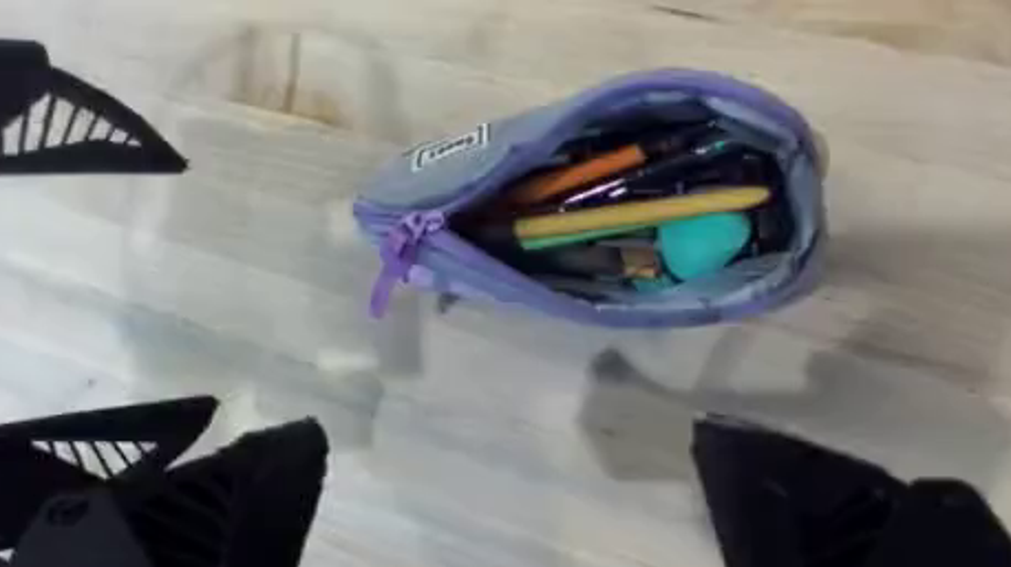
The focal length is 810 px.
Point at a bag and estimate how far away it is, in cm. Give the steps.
Pixel: (453, 173)
Edges: (358, 198), (822, 198)
Apparent span = 822 − 358 = 464 px
Physical span ≈ 20.7 cm
Distance = focal length × physical span / apparent span = 810 × 20.7 / 464 = 36.1 cm
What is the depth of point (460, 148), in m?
0.376
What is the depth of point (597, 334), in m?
0.423
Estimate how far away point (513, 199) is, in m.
0.381
